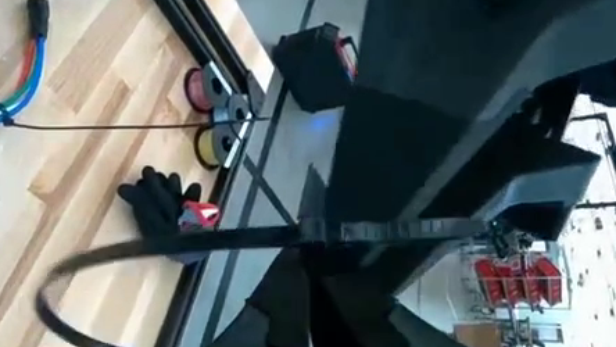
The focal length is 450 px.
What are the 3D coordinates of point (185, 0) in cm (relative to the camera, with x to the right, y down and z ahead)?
(-18.3, -25.6, 65.3)

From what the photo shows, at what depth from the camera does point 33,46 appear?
422 mm

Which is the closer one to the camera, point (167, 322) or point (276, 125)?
point (167, 322)

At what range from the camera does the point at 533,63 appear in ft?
0.313

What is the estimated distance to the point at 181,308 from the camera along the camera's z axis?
21.28 inches

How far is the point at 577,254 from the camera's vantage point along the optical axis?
13.857 ft

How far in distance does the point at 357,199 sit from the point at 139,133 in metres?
0.498

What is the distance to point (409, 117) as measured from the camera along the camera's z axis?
99 mm

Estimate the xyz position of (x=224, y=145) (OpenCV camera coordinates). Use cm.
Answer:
(-12.7, -4.2, 66.0)

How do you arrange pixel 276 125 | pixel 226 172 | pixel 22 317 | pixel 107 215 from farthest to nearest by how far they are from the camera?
pixel 276 125 → pixel 226 172 → pixel 107 215 → pixel 22 317

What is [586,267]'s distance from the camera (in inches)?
164.55

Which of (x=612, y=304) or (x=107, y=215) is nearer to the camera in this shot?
(x=107, y=215)

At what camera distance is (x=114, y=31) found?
0.530 meters

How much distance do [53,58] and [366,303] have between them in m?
0.483

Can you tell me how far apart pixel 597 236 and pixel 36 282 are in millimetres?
4740

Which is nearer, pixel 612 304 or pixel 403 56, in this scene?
pixel 403 56

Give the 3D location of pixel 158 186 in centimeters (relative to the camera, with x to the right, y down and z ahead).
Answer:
(-17.3, 1.5, 50.0)

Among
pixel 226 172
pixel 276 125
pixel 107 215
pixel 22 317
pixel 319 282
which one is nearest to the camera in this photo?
pixel 319 282

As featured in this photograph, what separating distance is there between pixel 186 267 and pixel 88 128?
0.732 ft

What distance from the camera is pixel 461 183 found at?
4.92 inches

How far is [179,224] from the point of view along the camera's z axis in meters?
0.503

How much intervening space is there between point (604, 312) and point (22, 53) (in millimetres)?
4851

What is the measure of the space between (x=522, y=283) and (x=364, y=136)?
488.9 centimetres
